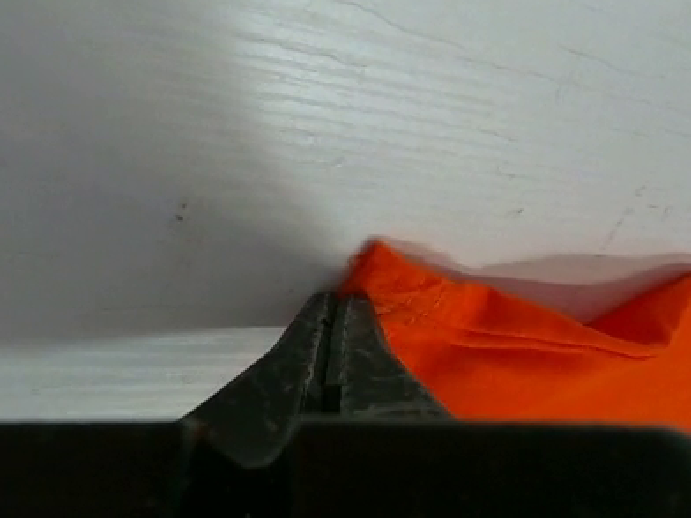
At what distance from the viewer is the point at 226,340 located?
0.485ft

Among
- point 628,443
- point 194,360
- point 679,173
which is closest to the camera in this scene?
point 628,443

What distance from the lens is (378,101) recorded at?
12.1 cm

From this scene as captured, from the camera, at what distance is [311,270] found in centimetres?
14.3

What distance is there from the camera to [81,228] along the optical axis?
11.6 centimetres

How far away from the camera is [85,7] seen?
0.093 metres

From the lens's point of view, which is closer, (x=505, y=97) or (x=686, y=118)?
(x=505, y=97)

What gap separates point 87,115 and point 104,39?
0.012 meters

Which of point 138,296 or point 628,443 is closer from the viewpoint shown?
point 628,443

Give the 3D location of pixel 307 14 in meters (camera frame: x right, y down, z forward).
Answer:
(-0.006, -0.038, 0.106)

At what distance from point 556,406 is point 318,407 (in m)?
0.142

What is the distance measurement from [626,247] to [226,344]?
107mm

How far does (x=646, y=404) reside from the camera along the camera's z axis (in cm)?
24.4

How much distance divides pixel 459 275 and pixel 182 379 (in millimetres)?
66

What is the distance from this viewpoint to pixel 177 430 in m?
0.041

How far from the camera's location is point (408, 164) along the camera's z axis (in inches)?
5.26

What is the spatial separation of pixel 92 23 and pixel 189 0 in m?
0.014

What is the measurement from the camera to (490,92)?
129 mm

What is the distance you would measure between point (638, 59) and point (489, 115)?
3.5 cm

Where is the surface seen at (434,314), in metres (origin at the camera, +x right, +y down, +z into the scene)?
(0.021, 0.013, 0.161)

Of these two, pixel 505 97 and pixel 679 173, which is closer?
pixel 505 97

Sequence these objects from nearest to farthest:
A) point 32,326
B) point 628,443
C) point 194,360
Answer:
1. point 628,443
2. point 32,326
3. point 194,360

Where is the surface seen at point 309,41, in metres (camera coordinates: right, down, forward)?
(-0.006, -0.035, 0.109)
